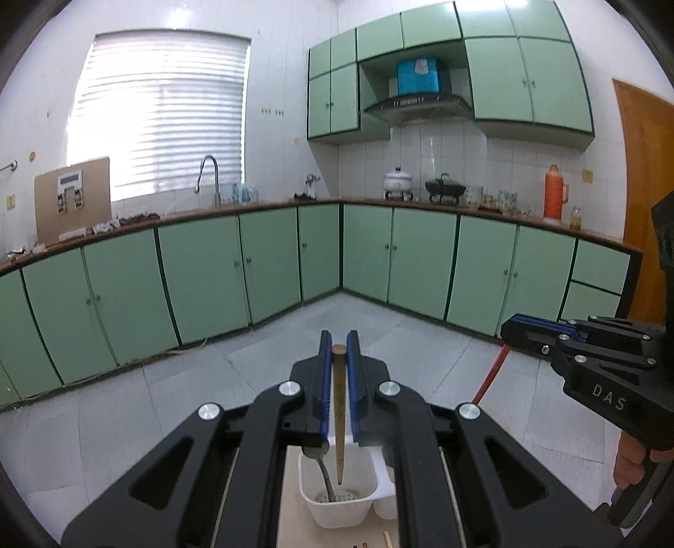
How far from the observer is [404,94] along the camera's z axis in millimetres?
1423

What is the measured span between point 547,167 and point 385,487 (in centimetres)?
203.5

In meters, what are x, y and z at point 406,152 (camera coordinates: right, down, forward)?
(0.598, -1.098, 2.048)

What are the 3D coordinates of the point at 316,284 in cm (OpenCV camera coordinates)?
(-17.1, 5.8, 201.6)

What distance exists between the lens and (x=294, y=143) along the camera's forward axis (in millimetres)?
2154

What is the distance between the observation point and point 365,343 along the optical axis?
1493 millimetres

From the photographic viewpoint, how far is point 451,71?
1.49 m

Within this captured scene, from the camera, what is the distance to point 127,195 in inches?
49.67

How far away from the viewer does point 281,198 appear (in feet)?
7.23

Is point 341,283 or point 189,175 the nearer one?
point 189,175

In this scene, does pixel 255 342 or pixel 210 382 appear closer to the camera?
pixel 210 382

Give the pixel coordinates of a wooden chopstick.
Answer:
[339,404]

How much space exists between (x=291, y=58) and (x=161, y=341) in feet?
8.53

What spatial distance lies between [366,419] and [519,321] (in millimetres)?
127

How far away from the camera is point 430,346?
1441 mm

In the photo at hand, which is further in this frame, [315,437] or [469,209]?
[469,209]

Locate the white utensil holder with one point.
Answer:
[337, 512]

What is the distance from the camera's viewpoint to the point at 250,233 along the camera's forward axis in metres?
1.47

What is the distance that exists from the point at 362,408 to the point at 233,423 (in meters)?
0.04

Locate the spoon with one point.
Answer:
(322, 472)
